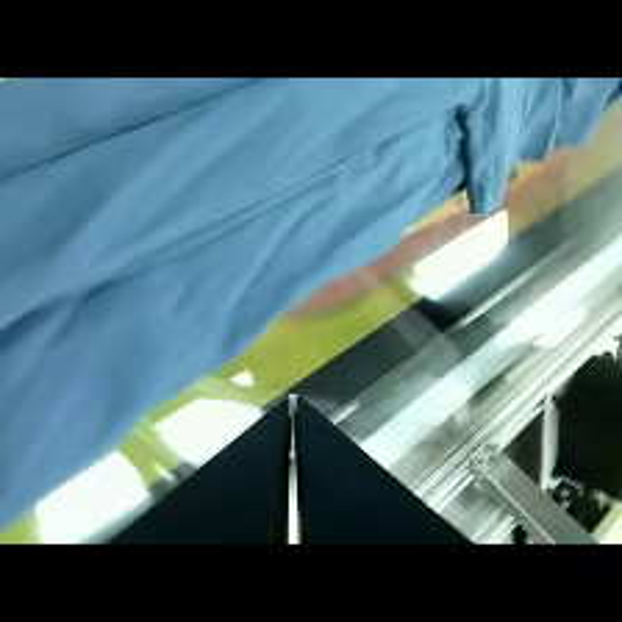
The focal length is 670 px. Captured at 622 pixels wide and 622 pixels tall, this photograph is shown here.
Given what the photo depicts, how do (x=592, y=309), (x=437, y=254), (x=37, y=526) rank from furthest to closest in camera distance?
(x=592, y=309) → (x=437, y=254) → (x=37, y=526)

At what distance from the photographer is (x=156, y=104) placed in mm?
304

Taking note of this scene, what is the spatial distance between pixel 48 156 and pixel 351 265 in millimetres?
206

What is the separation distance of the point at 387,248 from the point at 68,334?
0.735 feet

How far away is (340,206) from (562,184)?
11.22 inches

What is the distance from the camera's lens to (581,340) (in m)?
0.703

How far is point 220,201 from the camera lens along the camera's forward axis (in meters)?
0.341

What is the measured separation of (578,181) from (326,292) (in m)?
0.321

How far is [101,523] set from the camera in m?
0.364

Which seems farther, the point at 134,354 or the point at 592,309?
the point at 592,309

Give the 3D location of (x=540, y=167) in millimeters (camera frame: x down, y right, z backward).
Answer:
(-128, 208, -554)

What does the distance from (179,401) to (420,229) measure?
21.3cm

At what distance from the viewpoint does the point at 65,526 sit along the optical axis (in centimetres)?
34.8

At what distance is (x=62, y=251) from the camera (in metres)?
0.296

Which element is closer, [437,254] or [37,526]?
[37,526]

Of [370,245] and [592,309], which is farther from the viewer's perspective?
[592,309]

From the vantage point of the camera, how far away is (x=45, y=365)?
1.011 ft

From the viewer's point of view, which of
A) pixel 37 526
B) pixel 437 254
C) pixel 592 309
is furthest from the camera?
pixel 592 309

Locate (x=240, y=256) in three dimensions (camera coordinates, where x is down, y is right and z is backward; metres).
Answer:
(-0.035, -0.027, -0.364)

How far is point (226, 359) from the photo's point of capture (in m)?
0.385

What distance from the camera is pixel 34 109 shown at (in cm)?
27.0

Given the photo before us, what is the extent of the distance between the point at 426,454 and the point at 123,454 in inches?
11.39

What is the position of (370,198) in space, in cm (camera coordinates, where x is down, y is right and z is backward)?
(-7.7, 5.1, -41.9)
